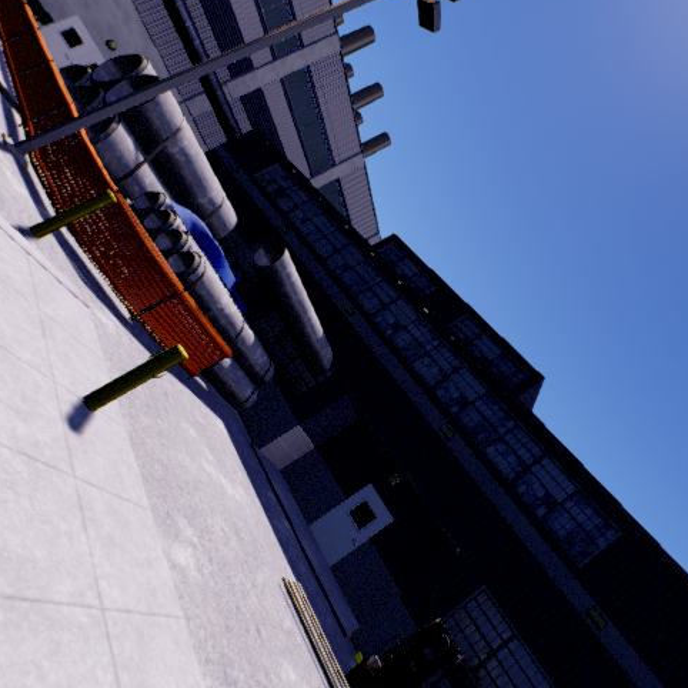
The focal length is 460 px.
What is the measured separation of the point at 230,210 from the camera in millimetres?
18959

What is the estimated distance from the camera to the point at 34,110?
11.5 meters

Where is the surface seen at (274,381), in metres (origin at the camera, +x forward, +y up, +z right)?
(16.44, -1.34, -2.37)

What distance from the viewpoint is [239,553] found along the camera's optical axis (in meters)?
7.79

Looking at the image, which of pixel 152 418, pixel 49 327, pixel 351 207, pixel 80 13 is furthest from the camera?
pixel 351 207

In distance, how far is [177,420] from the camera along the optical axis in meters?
9.05

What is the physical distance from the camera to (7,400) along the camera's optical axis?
419 cm

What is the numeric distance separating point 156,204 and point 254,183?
414 inches

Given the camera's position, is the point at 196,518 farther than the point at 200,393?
No

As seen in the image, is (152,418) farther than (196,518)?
Yes

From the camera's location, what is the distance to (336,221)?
20.6m

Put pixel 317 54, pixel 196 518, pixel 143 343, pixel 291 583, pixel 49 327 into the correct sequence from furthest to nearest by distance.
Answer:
pixel 317 54 → pixel 143 343 → pixel 291 583 → pixel 196 518 → pixel 49 327

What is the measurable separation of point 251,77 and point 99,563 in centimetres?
2907

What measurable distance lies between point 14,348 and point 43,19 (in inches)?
909

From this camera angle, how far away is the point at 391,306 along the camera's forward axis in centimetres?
1742

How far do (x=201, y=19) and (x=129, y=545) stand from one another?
91.0 ft

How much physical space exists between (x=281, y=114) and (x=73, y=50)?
1108 cm

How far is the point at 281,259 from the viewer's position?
12202 mm

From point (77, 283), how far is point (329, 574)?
1043cm

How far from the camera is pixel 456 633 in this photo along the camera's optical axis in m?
11.2

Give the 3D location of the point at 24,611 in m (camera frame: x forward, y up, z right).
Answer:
(3.03, -1.67, -1.97)

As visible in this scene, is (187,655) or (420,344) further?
(420,344)

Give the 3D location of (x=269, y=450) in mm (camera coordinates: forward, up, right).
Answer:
(15478, -3540, -2422)
